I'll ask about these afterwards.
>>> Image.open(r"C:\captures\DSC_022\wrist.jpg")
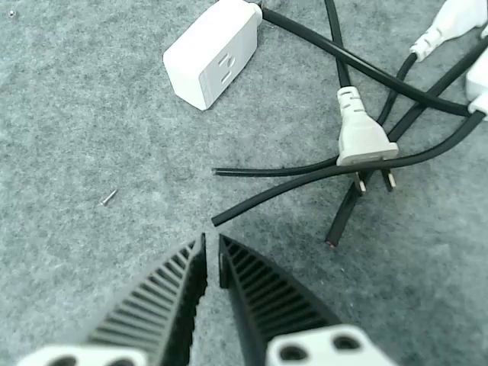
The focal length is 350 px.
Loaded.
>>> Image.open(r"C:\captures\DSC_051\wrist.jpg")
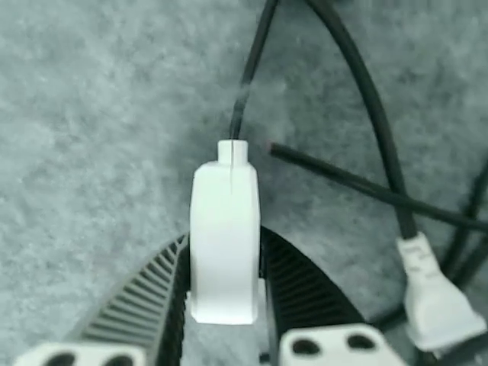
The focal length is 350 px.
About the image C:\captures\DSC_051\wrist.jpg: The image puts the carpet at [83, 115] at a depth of 12.2 cm.
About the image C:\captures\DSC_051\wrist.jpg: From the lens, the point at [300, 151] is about 12.3 cm away.
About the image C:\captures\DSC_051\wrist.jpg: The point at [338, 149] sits 12.3 cm from the camera.
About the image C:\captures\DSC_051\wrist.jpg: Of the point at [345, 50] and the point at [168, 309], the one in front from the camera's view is the point at [168, 309].
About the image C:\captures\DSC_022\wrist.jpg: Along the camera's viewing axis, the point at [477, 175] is 14.0 cm out.
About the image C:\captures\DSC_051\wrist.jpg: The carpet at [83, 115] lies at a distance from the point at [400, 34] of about 11.0 cm.
